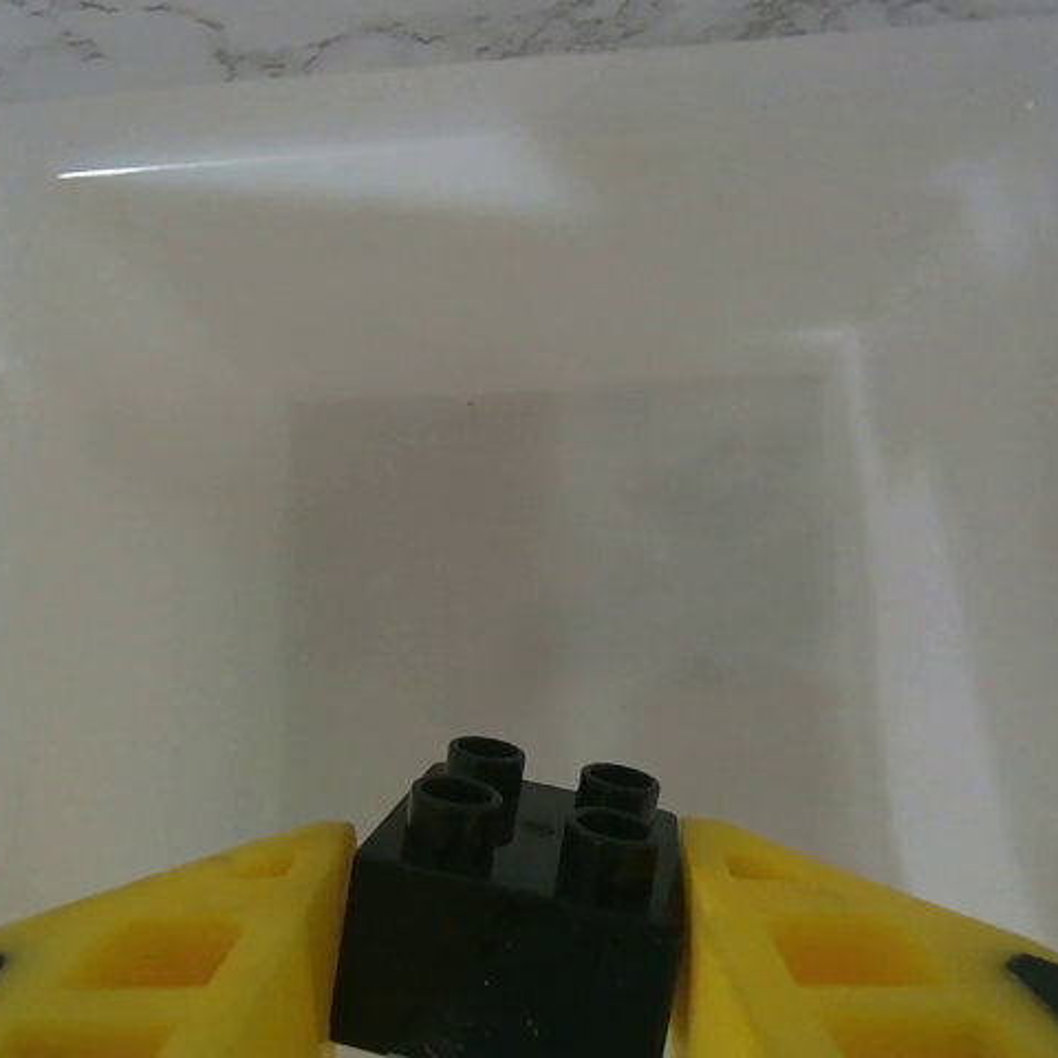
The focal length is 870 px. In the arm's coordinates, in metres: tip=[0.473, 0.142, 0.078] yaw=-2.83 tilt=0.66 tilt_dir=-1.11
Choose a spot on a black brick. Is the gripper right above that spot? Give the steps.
Black brick: at (525, 849)
Going straight down, the gripper lands at: (507, 871)
Offset right in the image ≈ 0.003 m
Offset up in the image ≈ 0.003 m
Image right, in the arm's axes = (cos(yaw), sin(yaw)) = (cos(-2.83), sin(-2.83)) = (-0.952, -0.307)
Image up, in the arm's axes = (-sin(yaw), cos(yaw)) = (0.307, -0.952)
Move = offset right * image right + offset up * image up = 0.003 * (-0.952, -0.307) + 0.003 * (0.307, -0.952) = (-0.002, -0.004) m
New position = tip + move = (0.473, 0.142) + (-0.002, -0.004) = (0.471, 0.138) m
Distance to move = sqrt((-0.002)^2 + (-0.004)^2) = 0.004 m
Lined up (within 0.02 m)? 0.004 < 0.02, so yes
